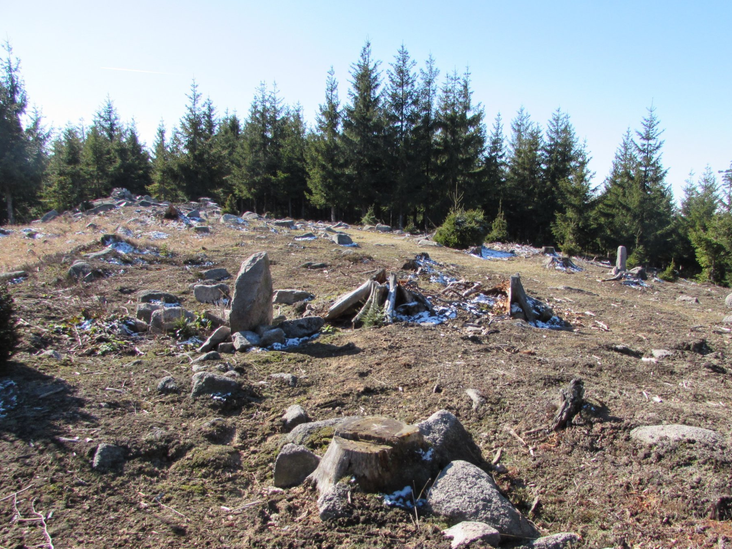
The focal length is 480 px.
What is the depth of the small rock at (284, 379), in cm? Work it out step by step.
Edge pixels: (270, 374), (296, 384)
Real span ≈ 30.1 cm
Span in the image = √((296 - 270)² + (384 - 374)²) = 28 px
Distance from the camera = focal length × real span / span in the image = 480 × 30.1 / 28 = 516.0 cm
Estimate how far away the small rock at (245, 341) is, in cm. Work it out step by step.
Edge pixels: (232, 341), (260, 341)
Real span ≈ 36.4 cm
Span in the image = 260 - 232 = 28 px
Distance from the camera = focal length × real span / span in the image = 480 × 36.4 / 28 = 624.0 cm
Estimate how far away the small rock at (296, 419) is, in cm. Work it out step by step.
Edge pixels: (281, 422), (304, 410)
Real span ≈ 23.0 cm
Span in the image = √((304 - 281)² + (422 - 410)²) = 26 px
Distance from the camera = focal length × real span / span in the image = 480 × 23.0 / 26 = 424.6 cm
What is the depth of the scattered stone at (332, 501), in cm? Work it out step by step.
Edge pixels: (337, 482), (337, 517)
Real span ≈ 22.0 cm
Span in the image = 517 - 482 = 35 px
Distance from the camera = focal length × real span / span in the image = 480 × 22.0 / 35 = 301.7 cm
